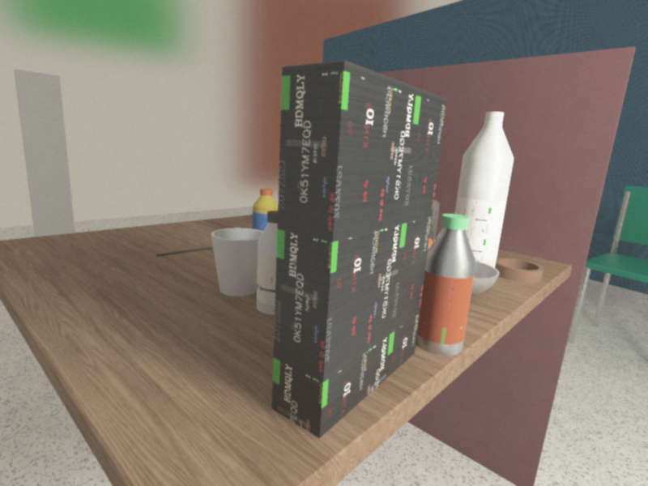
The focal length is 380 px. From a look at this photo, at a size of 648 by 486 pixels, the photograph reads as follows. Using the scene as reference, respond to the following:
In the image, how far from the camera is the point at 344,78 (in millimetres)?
249

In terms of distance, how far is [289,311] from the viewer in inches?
12.28

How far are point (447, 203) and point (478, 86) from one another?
341 mm

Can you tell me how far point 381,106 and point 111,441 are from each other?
0.331m

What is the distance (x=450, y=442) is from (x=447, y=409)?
11.7 centimetres

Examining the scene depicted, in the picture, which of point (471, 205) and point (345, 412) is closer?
point (345, 412)

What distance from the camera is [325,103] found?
260 millimetres

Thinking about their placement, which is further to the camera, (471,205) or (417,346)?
(471,205)

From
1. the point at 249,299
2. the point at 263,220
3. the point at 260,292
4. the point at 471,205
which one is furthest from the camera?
the point at 263,220

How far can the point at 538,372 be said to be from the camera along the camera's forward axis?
1.078 m

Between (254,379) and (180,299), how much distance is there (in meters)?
0.239

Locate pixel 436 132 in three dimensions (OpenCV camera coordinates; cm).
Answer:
(11.1, -11.0, 38.2)

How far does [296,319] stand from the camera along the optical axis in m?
0.309

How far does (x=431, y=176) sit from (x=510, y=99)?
81.2 centimetres

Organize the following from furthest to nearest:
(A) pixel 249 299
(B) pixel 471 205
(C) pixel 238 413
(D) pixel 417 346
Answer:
(B) pixel 471 205, (A) pixel 249 299, (D) pixel 417 346, (C) pixel 238 413

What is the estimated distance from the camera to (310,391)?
31.2 centimetres

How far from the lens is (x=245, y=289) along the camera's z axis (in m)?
0.596

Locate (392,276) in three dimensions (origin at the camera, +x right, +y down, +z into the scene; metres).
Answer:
(0.065, 0.032, 0.365)

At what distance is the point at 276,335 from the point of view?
326 mm

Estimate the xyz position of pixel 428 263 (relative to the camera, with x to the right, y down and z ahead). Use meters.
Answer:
(0.122, 0.024, 0.450)

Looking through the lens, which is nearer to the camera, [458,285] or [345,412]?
[345,412]

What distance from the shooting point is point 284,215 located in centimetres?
29.9

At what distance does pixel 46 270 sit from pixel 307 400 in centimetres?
58.0
